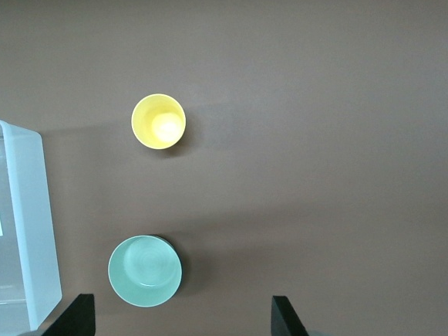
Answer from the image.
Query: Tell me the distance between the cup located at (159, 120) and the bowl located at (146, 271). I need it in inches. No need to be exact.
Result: Approx. 10 in
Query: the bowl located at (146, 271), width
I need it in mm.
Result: Approx. 123 mm
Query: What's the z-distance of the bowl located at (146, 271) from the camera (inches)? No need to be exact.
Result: Approx. 21 in
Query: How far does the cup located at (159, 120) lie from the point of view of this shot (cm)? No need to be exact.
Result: Approx. 48 cm
